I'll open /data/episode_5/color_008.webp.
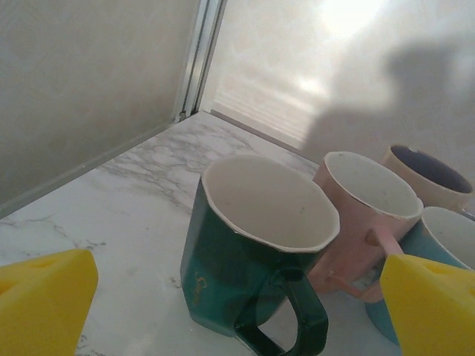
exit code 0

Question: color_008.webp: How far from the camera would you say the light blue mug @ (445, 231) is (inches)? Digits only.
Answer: 9.3

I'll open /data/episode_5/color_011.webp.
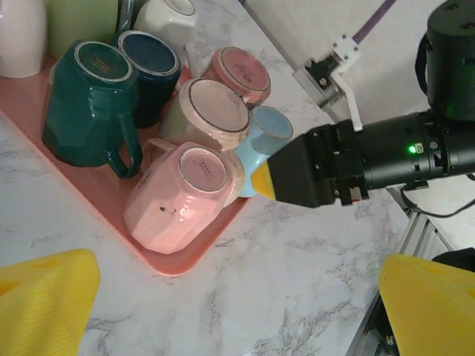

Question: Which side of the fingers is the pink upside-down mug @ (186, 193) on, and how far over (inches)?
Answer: left 1.7

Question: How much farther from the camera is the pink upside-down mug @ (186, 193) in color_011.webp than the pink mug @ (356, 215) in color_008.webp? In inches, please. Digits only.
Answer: 1.3

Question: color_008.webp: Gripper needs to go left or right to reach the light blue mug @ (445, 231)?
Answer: right

